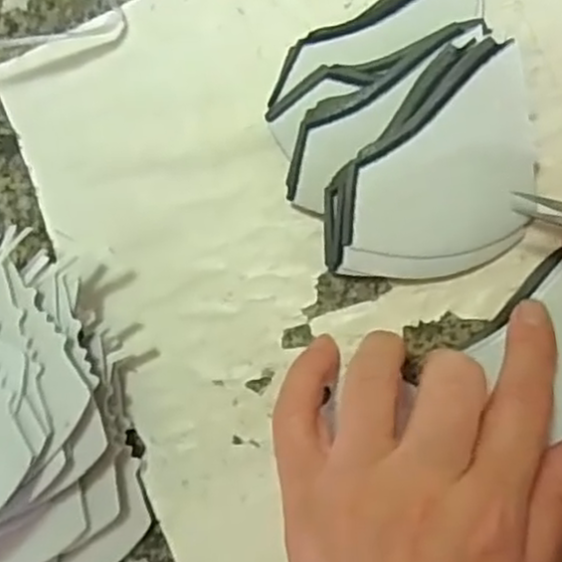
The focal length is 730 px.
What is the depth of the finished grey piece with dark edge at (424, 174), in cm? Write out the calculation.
Endpoints: (456, 48), (456, 274)
Actual span ≈ 9.0 cm
Span in the image = 274 - 48 = 226 px
Distance from the camera = focal length × actual span / span in the image = 730 × 9.0 / 226 = 29.1 cm
